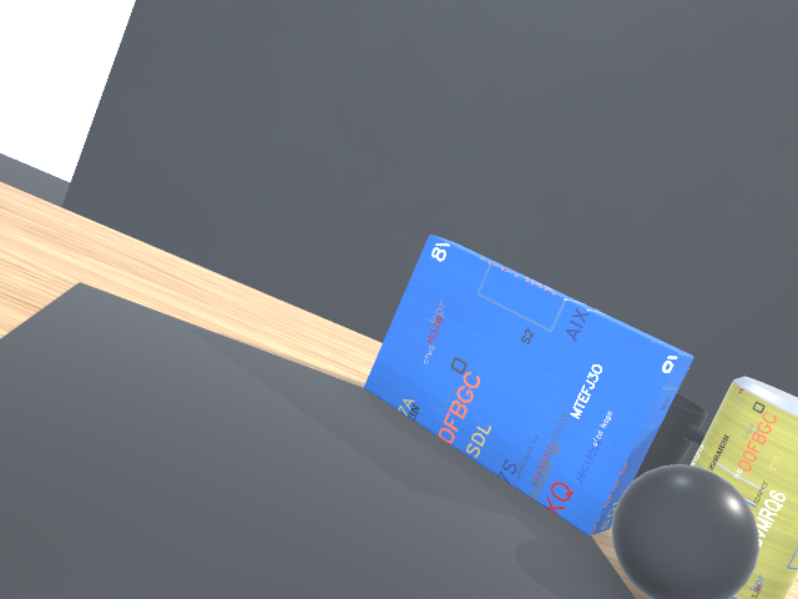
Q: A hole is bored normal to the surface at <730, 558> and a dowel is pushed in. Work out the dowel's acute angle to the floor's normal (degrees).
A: 76
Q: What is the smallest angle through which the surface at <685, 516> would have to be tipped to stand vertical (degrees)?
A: 27
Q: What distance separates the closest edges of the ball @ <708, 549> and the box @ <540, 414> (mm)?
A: 17
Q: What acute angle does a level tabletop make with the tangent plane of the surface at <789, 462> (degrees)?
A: 90
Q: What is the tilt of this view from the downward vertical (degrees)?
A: 82
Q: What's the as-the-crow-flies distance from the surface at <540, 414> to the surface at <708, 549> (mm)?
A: 127
